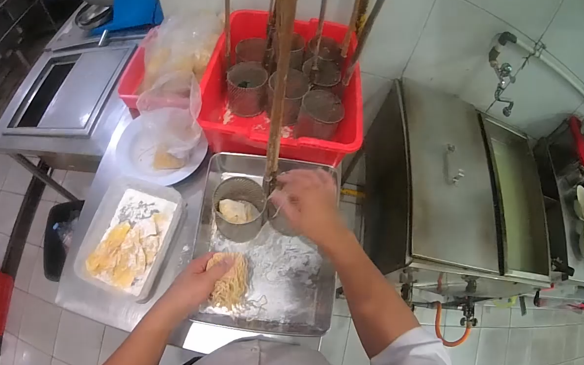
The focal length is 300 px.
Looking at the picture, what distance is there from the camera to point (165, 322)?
0.374m

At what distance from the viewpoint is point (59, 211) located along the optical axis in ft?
3.220

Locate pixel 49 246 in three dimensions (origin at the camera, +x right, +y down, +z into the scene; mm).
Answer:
(-985, 245, 927)

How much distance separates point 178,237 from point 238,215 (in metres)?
0.137

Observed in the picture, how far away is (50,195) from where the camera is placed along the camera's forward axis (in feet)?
4.645

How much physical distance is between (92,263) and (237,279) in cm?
31.5

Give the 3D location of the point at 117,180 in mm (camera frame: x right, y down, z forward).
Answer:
(-379, -12, 583)

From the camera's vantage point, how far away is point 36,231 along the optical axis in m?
1.296

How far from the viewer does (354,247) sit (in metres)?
0.447

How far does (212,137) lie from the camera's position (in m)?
0.671

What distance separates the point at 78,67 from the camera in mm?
794

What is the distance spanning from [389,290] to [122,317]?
0.506m

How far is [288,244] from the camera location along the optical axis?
629mm

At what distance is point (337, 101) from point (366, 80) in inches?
16.77

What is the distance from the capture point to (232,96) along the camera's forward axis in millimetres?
762

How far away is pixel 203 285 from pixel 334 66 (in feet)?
2.109

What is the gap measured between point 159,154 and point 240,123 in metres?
0.221

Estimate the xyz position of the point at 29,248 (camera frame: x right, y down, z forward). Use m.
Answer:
(-1.506, 0.353, 1.238)
